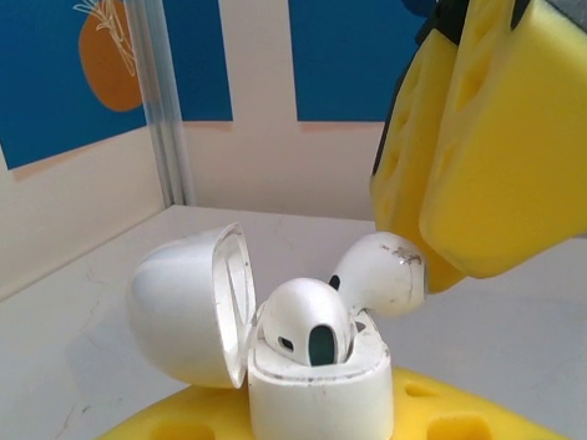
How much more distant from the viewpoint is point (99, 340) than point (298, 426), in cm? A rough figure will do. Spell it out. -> forty-one centimetres
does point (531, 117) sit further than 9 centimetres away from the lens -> no
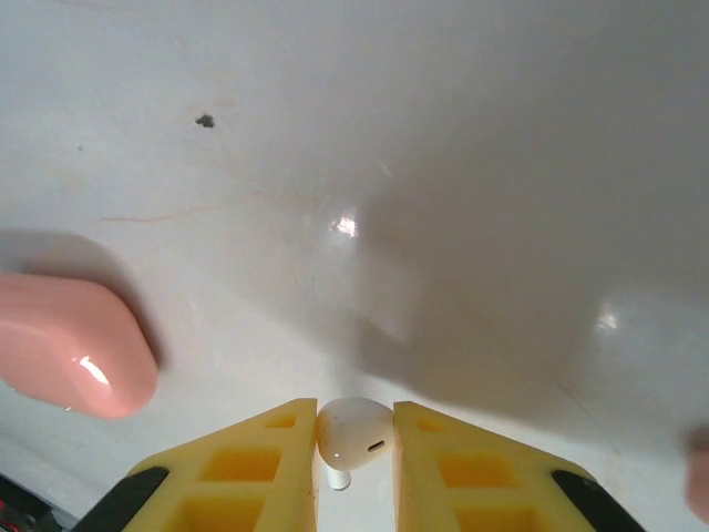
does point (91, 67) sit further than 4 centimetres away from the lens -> yes
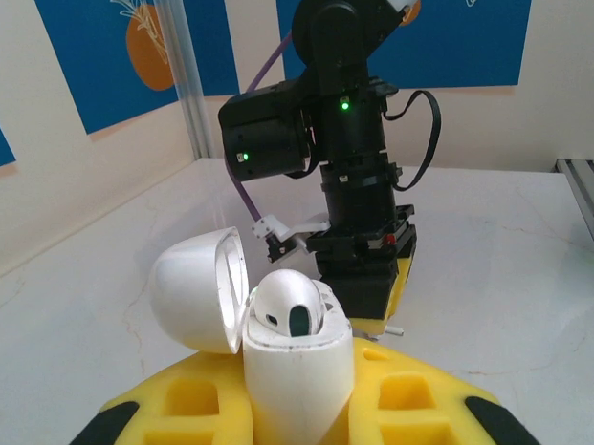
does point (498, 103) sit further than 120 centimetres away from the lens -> no
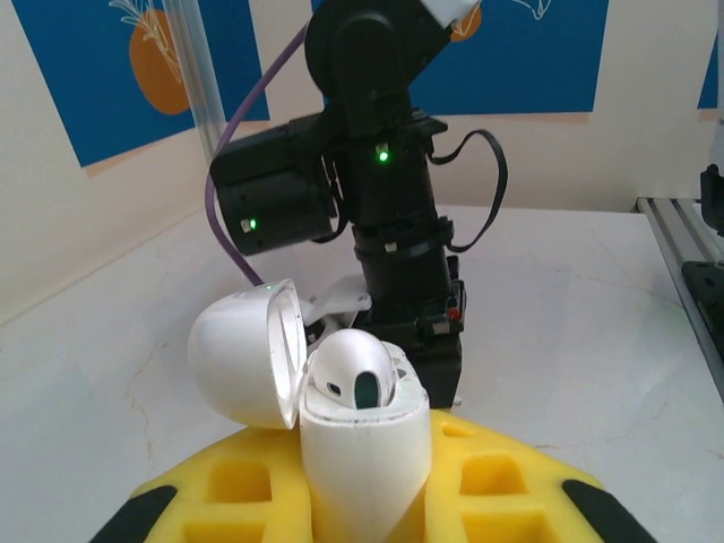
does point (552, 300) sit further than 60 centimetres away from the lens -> no
